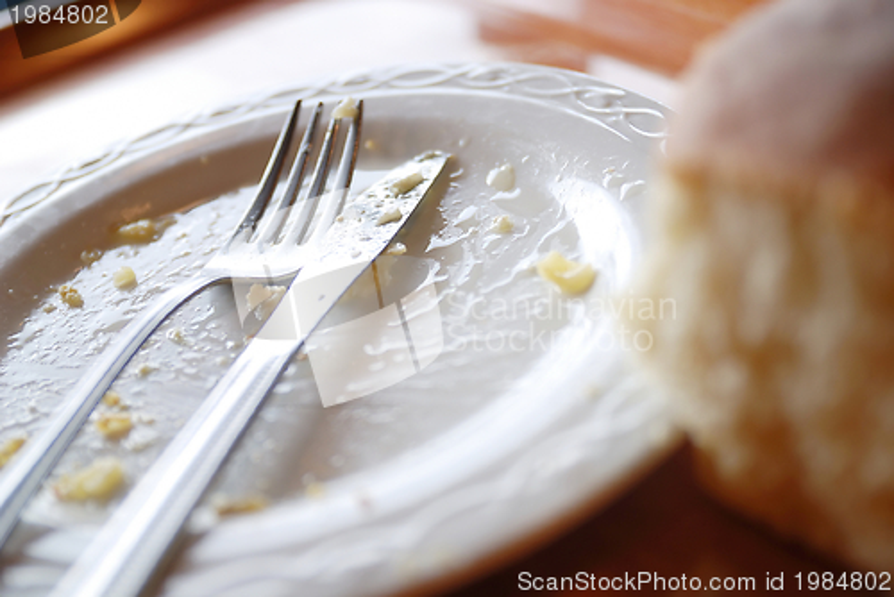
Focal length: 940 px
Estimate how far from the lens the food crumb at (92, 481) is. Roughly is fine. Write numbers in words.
seventeen centimetres

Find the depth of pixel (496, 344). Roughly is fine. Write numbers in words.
nineteen centimetres

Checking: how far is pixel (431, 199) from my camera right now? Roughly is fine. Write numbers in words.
twenty-three centimetres

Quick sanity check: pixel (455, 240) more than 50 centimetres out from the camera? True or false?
false

